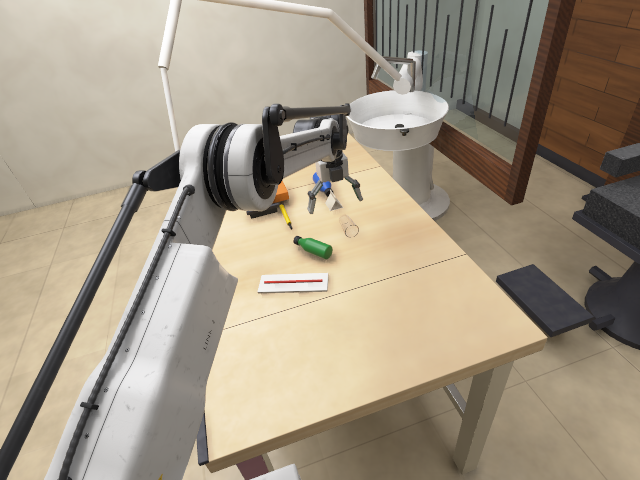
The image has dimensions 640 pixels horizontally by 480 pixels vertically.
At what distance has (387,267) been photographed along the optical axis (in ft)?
3.759

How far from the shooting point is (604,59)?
236.6cm

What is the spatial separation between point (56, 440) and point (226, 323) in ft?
4.076

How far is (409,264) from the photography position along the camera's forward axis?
3.760 feet

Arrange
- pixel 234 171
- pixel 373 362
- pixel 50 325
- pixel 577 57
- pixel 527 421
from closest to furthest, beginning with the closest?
pixel 234 171 < pixel 373 362 < pixel 527 421 < pixel 50 325 < pixel 577 57

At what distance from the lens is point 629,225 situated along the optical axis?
1.524 metres

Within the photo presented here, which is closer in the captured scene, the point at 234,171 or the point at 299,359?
the point at 234,171

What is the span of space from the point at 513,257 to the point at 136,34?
291.3 centimetres

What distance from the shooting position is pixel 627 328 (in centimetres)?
172.5

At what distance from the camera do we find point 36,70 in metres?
2.723

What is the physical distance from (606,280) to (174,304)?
2.214 metres

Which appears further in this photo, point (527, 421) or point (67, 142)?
point (67, 142)

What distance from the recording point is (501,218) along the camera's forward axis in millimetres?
2510

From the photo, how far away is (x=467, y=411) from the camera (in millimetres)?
1210

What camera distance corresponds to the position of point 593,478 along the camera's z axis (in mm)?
1355

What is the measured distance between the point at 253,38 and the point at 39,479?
2959 mm

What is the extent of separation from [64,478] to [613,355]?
80.73 inches

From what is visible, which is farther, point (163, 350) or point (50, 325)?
point (50, 325)

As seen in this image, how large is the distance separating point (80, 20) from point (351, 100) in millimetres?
2116

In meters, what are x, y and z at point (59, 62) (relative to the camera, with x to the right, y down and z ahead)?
(-1.819, -1.239, 2.737)

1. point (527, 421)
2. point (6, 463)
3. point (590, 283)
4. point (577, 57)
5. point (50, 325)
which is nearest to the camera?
point (6, 463)

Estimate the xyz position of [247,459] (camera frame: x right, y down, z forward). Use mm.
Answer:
(-150, 456, 813)

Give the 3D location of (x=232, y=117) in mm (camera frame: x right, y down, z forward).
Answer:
(-740, -1037, 3317)
